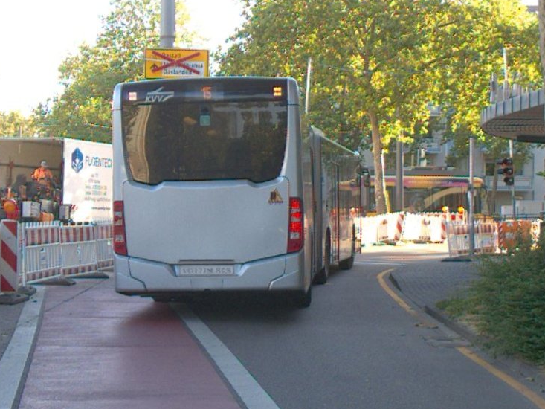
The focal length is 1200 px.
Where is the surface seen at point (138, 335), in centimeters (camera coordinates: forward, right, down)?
(1396, -156, 146)

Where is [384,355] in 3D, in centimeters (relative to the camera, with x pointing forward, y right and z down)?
(1238, 115, 147)

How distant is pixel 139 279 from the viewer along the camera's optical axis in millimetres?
15061

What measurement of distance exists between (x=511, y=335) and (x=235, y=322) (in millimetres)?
4878

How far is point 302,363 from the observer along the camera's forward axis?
456 inches

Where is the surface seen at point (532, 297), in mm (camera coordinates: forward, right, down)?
(11521, 2462, 844)

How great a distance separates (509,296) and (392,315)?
5.56 meters

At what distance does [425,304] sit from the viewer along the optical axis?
19219 mm

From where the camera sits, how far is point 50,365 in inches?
440

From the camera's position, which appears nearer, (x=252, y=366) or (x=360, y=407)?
(x=360, y=407)

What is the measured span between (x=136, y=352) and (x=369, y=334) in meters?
3.31

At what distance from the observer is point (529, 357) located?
11.6m

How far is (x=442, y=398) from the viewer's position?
9.77 m

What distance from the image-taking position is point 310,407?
9.23 metres

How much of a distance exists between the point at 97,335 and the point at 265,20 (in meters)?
32.8

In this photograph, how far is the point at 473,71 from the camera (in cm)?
4767

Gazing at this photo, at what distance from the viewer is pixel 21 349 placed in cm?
1234

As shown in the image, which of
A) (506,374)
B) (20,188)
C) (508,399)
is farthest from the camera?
(20,188)

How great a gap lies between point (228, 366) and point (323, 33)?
4191 cm

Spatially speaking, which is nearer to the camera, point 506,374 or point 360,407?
point 360,407

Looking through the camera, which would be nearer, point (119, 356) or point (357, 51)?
point (119, 356)

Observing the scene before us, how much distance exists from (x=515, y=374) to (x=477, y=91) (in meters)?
38.1

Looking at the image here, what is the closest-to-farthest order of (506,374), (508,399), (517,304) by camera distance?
(508,399) → (506,374) → (517,304)
